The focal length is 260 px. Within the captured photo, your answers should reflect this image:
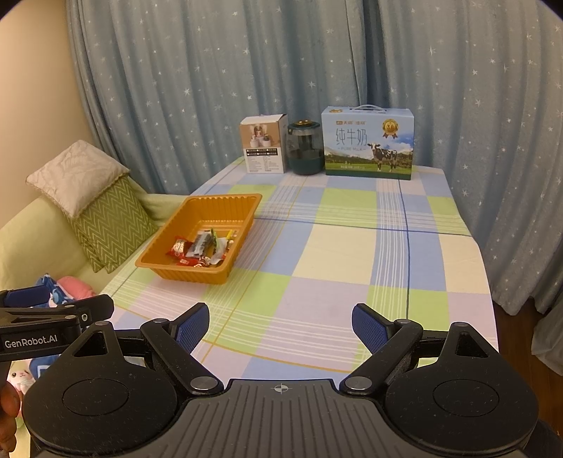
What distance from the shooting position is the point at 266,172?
34.68 inches

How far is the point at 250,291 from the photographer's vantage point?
18.48 inches

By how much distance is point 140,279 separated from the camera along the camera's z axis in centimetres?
52.7

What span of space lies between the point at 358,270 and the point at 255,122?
0.564 metres

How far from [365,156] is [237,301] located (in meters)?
0.557

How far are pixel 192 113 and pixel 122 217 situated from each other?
605 mm

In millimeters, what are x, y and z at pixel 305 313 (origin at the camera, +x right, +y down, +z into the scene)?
(39, 137, 415)

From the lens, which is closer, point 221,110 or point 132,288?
point 132,288

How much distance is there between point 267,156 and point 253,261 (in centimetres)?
43.3

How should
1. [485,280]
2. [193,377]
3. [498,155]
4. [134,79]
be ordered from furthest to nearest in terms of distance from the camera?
[134,79] > [498,155] > [485,280] > [193,377]

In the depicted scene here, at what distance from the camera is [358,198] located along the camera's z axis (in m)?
0.677

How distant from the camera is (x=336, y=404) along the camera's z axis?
0.048 meters

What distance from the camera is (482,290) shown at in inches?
14.71

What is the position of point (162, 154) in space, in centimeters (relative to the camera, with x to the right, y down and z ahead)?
(-63.2, -40.4, 127.6)

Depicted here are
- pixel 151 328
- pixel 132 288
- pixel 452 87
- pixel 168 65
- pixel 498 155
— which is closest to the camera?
pixel 151 328

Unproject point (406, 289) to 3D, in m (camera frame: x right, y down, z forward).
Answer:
(0.219, 0.104, 0.418)

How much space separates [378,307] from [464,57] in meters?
0.857

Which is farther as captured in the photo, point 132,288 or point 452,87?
point 452,87

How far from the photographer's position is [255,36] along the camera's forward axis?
0.797 meters

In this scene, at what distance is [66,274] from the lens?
0.983m

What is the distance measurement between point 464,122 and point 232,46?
902 millimetres

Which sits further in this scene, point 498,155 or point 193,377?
point 498,155

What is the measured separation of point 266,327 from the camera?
399mm
